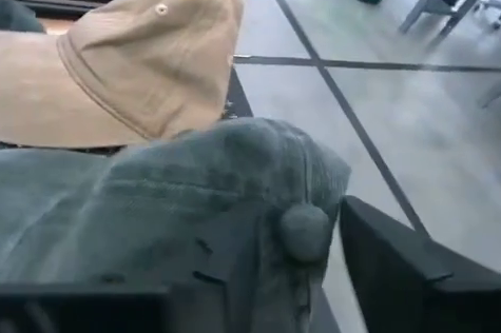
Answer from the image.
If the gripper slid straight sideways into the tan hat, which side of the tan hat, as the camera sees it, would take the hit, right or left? Right
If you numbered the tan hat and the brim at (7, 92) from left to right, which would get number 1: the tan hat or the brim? The brim
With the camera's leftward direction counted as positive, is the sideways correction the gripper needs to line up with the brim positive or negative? Positive
